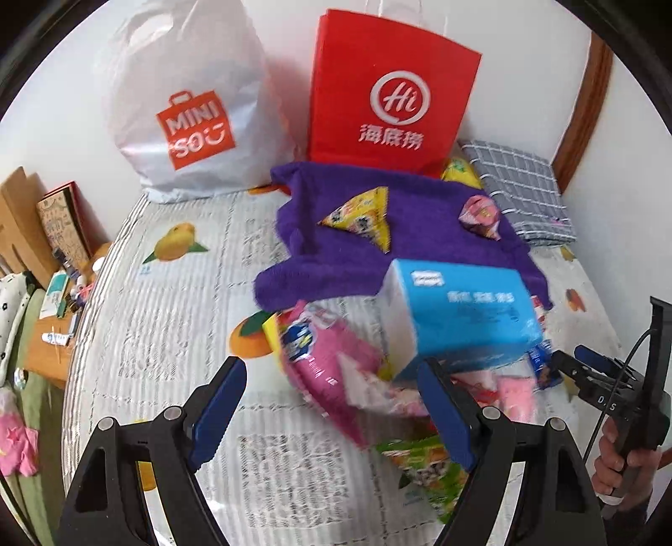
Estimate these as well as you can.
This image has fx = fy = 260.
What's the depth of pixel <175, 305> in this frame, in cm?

22.2 cm

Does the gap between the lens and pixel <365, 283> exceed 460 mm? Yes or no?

no

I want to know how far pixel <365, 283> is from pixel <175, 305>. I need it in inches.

7.4 in

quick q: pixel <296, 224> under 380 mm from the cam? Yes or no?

yes

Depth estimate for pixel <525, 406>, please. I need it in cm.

17.2 cm

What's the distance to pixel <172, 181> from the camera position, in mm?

283 mm

